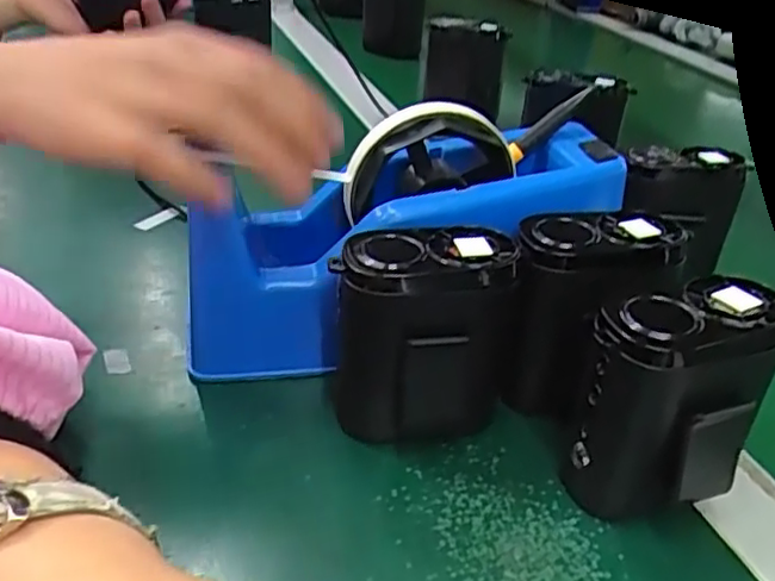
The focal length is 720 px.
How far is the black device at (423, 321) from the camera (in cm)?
28.6
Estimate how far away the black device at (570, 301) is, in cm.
30.5
